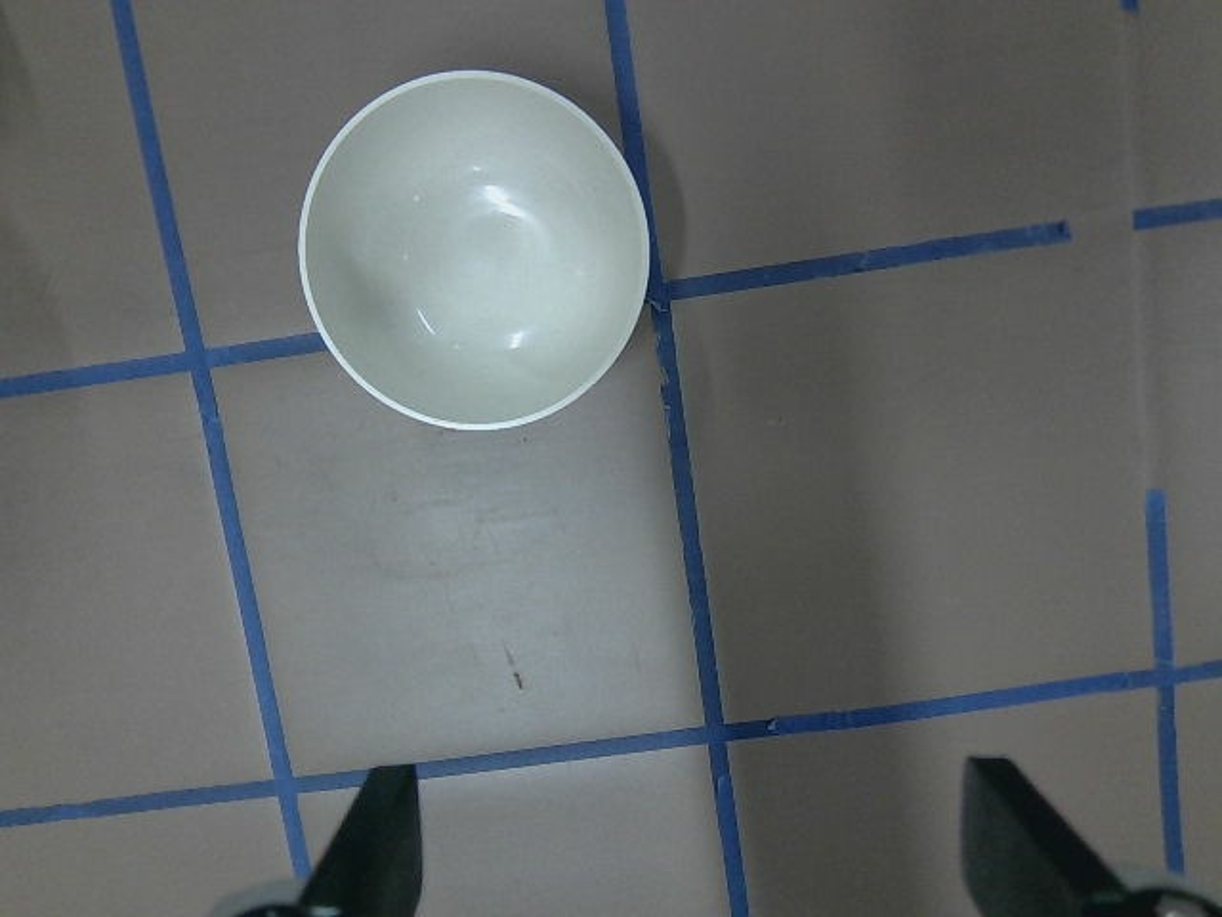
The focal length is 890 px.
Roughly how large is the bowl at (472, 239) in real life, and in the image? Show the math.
True size: about 15.4 cm
Edge pixels: (473, 71), (473, 428)
Size in pixels = 428 - 71 = 357 px
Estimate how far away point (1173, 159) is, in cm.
43.0
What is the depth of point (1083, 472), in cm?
45.4
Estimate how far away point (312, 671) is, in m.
0.48
